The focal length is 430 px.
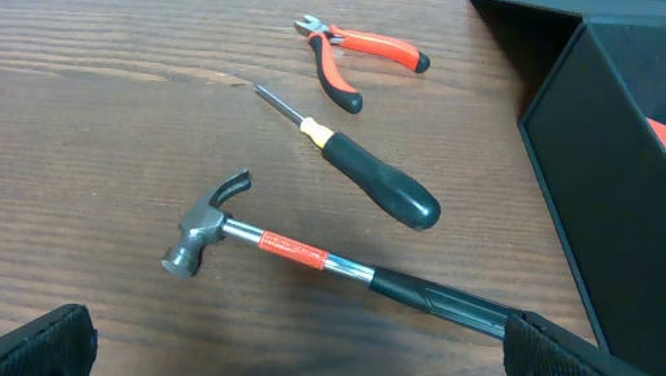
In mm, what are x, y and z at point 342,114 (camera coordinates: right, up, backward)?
(6, 49, -285)

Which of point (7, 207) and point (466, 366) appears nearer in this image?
point (466, 366)

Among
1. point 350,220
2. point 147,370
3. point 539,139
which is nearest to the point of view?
point 147,370

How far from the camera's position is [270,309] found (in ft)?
0.666

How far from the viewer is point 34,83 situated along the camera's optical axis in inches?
10.91

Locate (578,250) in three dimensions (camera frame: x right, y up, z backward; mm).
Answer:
(126, -32, -227)

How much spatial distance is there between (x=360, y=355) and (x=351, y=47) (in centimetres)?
22.5

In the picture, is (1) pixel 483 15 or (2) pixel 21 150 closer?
(2) pixel 21 150

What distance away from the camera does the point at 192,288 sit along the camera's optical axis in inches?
8.08

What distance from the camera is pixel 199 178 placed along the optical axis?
0.244 meters

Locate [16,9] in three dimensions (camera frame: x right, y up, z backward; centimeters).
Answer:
(-25.8, 14.5, -32.3)

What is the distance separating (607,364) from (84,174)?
254mm

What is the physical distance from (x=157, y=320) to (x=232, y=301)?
35mm

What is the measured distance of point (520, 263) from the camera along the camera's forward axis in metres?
0.231

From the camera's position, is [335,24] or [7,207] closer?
[7,207]

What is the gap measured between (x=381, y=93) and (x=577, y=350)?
24.3 cm

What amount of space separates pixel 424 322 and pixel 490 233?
6.7 centimetres

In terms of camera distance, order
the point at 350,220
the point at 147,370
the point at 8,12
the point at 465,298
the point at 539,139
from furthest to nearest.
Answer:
the point at 8,12
the point at 539,139
the point at 350,220
the point at 465,298
the point at 147,370

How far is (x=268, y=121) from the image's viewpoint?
0.905ft

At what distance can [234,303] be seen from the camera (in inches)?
8.01

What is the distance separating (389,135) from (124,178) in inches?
6.46

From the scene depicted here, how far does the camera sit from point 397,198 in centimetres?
23.2

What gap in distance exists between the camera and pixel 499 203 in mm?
253
